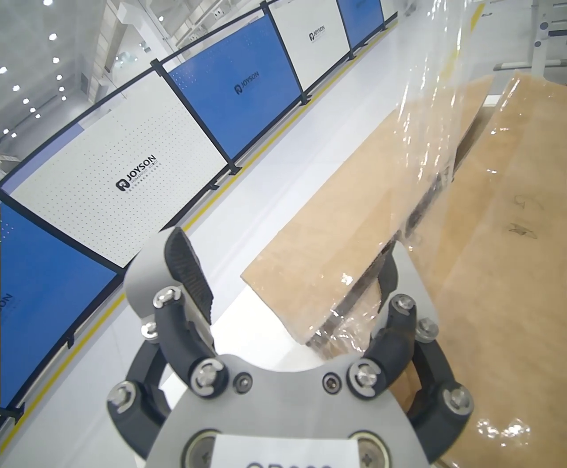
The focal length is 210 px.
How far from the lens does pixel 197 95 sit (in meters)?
1.875

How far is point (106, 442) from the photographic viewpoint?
3.080 feet

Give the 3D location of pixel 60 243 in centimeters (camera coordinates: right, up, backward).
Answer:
(-170.3, -7.1, -146.4)

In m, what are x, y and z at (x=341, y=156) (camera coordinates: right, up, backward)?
(0.397, 0.590, -1.602)

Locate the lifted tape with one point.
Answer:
[432,134]

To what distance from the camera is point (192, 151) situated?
6.439 ft

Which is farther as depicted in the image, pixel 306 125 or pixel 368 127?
pixel 306 125

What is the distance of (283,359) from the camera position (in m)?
0.301

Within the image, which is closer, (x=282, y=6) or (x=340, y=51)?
(x=282, y=6)

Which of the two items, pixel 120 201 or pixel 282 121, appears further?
pixel 282 121

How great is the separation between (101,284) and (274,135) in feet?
7.435

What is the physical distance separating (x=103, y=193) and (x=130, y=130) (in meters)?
0.544

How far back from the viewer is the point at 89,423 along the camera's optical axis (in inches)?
41.52

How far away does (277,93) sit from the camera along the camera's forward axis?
7.983ft

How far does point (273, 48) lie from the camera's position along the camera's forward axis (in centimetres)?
224.1

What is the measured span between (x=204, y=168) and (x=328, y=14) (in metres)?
2.607

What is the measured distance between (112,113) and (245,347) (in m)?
2.042

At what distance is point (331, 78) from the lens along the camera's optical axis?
2917mm
